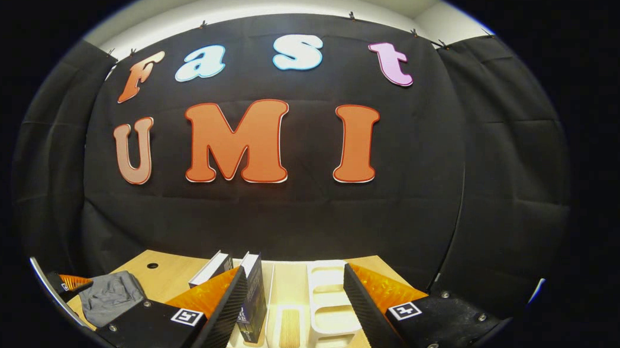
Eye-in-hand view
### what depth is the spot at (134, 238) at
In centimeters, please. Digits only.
56.1

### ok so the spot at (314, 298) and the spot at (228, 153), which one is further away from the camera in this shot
spot at (228, 153)

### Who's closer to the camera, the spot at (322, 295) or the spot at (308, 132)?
spot at (322, 295)

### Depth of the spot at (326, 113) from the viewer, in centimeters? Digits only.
55.9

